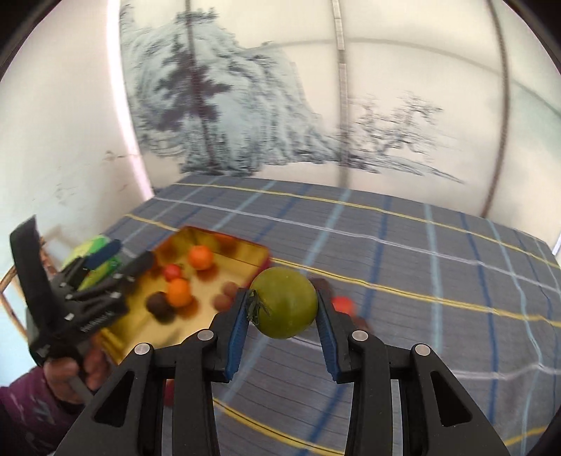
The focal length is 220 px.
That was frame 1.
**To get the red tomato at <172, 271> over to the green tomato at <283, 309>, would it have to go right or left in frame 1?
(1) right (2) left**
(1) right

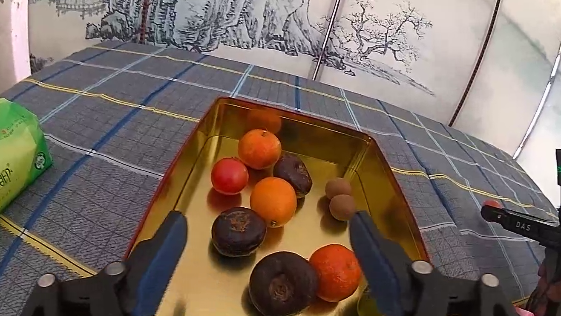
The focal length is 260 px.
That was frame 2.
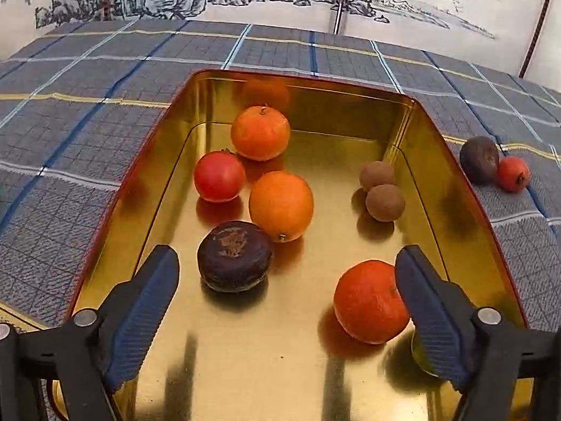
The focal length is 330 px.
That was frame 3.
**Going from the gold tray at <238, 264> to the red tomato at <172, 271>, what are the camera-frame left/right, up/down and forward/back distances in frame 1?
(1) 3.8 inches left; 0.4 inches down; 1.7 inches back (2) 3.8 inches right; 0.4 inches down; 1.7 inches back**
(1) 3.8 inches left; 0.4 inches down; 1.7 inches back

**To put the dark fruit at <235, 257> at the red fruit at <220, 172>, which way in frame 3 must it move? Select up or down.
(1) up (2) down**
(1) up

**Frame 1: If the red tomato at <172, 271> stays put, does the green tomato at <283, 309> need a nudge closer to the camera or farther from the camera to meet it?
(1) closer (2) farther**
(2) farther

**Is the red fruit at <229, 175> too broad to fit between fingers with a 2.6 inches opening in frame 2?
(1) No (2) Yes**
(1) No

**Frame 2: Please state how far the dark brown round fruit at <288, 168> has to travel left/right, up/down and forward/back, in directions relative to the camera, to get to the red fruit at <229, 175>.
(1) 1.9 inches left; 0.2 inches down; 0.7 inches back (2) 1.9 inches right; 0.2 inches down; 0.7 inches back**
(1) 1.9 inches left; 0.2 inches down; 0.7 inches back

